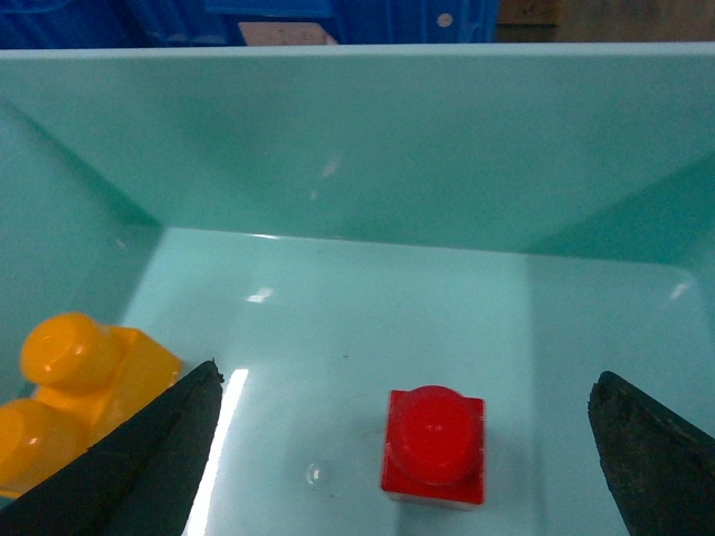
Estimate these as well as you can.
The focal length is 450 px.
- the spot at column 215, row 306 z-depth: 220 mm
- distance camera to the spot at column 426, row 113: 150 mm
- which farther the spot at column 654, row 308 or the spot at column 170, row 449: the spot at column 654, row 308
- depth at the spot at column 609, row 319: 191 mm
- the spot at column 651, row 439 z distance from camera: 80 mm
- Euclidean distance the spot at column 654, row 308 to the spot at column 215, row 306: 200 mm
